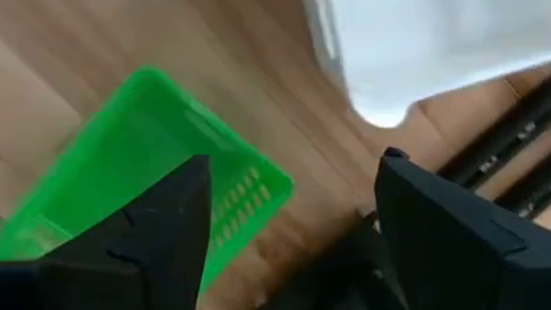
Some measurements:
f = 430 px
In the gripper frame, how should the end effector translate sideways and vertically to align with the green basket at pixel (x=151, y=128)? left: 81 mm, down: 66 mm
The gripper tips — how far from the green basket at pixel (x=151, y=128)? 197 mm
